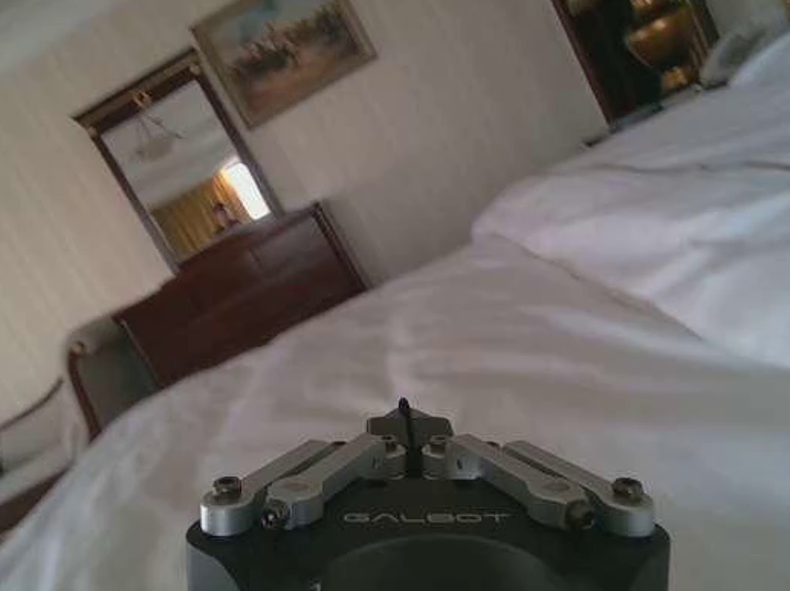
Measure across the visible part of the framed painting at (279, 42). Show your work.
Actual size ≈ 80.1 cm
Opposite edges: (220, 77), (349, 2)
Apparent size = √((349 − 220)² + (77 − 2)²) = 149 px
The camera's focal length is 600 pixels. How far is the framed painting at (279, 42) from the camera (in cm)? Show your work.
Depth = focal length × actual size ÷ apparent size = 600 × 80.1 ÷ 149 = 322.6 cm
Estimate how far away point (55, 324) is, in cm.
343.2
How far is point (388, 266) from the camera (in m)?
3.399
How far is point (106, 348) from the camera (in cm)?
288.5
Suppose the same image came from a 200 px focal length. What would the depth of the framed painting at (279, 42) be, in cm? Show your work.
Depth = focal length × actual size ÷ apparent size = 200 × 80.1 ÷ 149 = 107.5 cm
